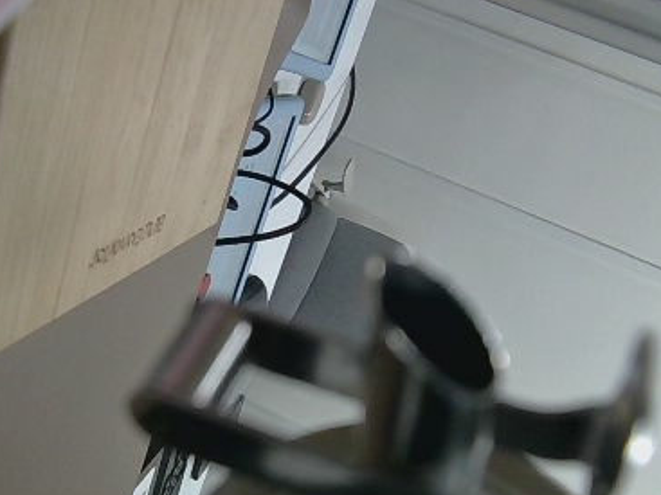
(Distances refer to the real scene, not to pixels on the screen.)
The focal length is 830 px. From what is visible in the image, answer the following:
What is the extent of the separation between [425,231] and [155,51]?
85.84 inches

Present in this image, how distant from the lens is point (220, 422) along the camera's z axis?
16.6 cm

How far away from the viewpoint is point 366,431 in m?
0.177

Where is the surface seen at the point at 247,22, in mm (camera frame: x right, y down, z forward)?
(-42, -113, 422)

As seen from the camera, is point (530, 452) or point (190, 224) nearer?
point (530, 452)

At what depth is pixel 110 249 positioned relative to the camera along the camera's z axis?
14.83 inches

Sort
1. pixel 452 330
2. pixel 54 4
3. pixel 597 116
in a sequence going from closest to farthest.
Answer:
1. pixel 452 330
2. pixel 54 4
3. pixel 597 116

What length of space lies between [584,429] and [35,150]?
0.202m

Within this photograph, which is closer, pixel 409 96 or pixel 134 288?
pixel 134 288

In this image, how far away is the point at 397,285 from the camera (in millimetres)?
161

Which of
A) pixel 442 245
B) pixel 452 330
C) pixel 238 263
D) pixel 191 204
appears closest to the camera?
pixel 452 330

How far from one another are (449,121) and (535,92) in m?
0.244

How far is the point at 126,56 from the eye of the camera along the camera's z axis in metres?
0.319

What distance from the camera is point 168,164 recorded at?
40.1cm

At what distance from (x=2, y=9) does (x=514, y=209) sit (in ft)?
7.896

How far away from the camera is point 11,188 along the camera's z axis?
0.280m

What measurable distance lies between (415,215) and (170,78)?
215.2 centimetres

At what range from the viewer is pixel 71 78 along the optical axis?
28.8cm

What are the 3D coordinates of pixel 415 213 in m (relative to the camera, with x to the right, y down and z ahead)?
(0.249, -0.100, 2.490)

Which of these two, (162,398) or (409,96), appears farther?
(409,96)

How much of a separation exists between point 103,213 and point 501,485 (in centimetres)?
22.7

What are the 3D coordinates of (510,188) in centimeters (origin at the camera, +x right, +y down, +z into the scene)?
(50.9, -16.7, 240.8)

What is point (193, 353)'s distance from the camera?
17.6 cm
